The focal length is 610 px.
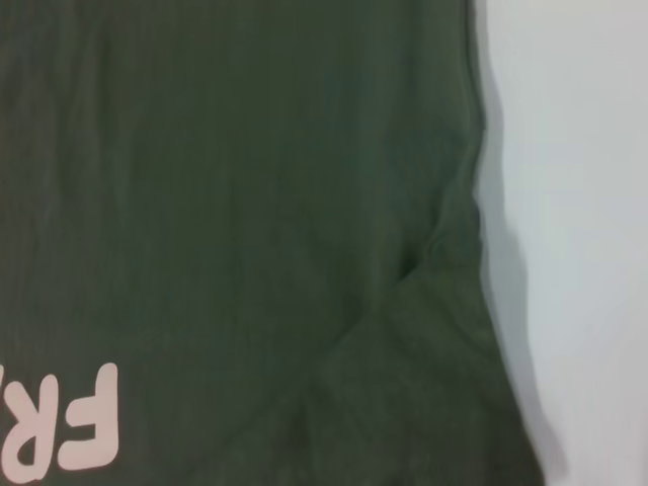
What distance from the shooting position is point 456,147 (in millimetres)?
258

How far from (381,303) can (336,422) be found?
0.162 ft

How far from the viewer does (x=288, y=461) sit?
24.5cm

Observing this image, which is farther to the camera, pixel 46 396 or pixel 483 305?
pixel 46 396

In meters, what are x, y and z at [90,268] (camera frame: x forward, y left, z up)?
(0.320, 0.124, -0.012)

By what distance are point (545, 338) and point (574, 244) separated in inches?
1.48

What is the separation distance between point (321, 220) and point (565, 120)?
0.110 m

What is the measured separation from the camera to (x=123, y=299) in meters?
0.306

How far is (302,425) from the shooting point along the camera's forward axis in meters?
0.247

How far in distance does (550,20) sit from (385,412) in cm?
17.9

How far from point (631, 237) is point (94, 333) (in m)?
0.244

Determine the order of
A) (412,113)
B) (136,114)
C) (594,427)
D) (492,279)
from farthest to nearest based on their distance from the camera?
(136,114) → (412,113) → (492,279) → (594,427)

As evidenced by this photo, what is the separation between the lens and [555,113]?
0.827 feet

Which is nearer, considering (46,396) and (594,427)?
(594,427)

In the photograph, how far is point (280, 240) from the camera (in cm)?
28.2

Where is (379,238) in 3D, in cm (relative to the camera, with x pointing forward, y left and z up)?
(25.9, -2.1, 0.3)

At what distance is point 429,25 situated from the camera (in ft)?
0.936

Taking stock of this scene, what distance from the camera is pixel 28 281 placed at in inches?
13.13

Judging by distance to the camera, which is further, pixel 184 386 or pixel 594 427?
pixel 184 386

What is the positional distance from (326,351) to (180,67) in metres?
0.185

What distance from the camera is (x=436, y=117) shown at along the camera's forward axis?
267 mm

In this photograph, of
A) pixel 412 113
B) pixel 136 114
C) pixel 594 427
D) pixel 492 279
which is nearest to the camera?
pixel 594 427

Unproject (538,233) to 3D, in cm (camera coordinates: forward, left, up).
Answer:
(24.0, -8.1, 0.5)
